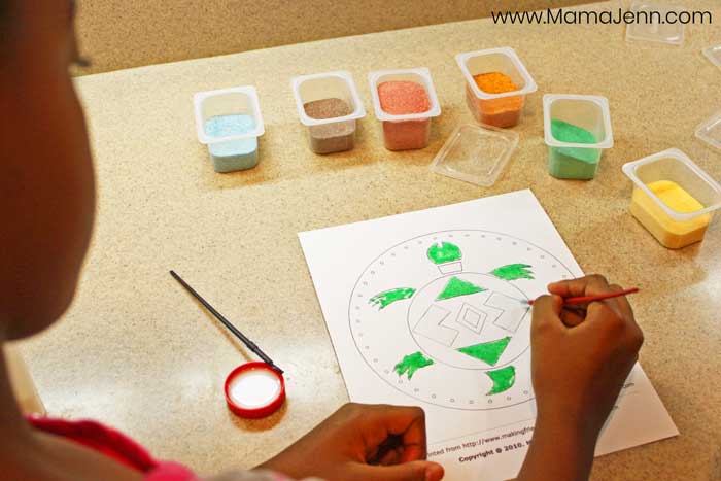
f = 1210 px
The real width of the red jar lid at column 254, row 390 is roughly 2 inches.
In this image, the depth of the plastic container at column 581, row 123 is roughly 47 inches.
